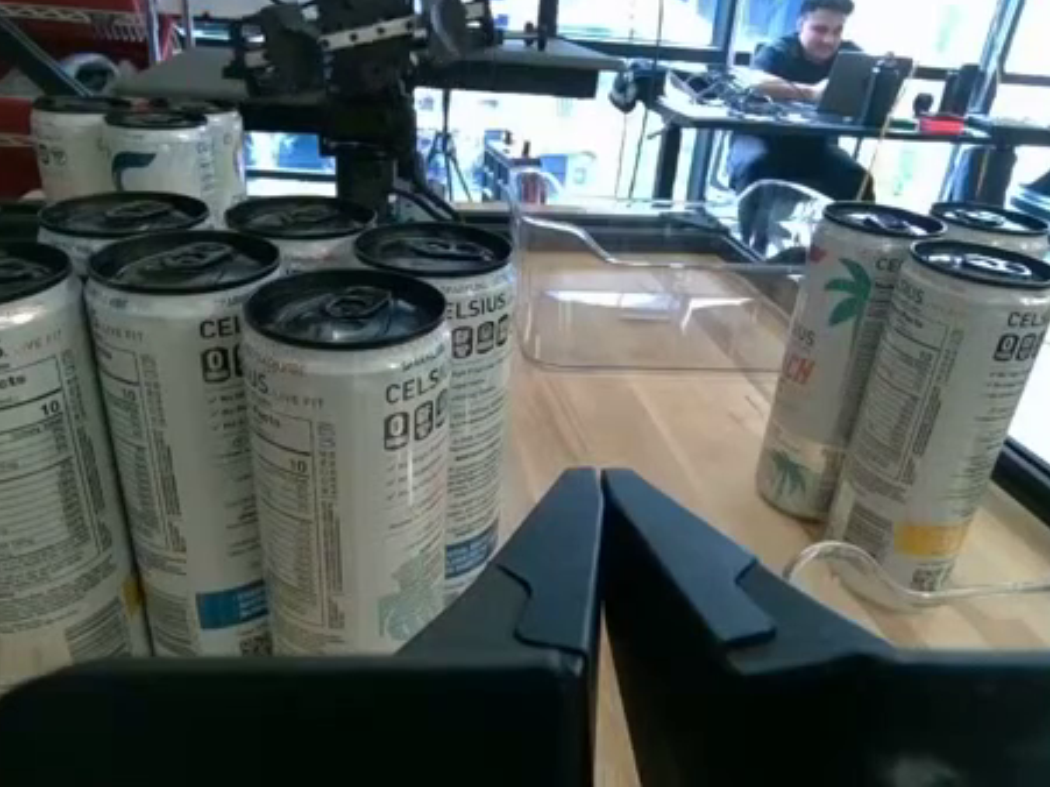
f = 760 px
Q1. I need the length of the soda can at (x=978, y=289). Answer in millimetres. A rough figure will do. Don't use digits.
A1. one hundred thirty-nine millimetres

